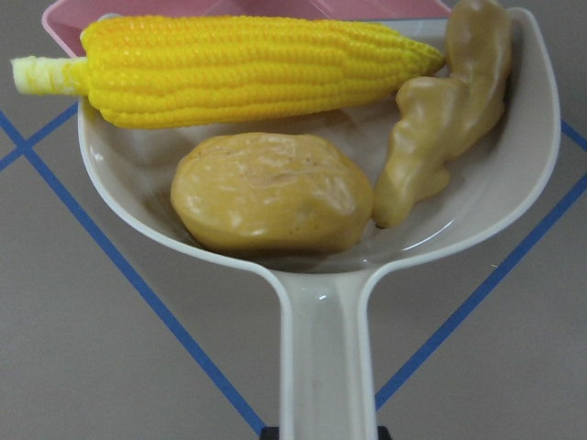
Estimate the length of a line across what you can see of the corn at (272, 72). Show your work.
Real size ≈ 19.3 cm
Endpoints: (14, 72), (434, 72)
Apparent size = 434 − 14 = 420 px
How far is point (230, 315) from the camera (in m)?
0.376
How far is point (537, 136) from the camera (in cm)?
19.4
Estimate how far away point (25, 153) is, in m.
0.416
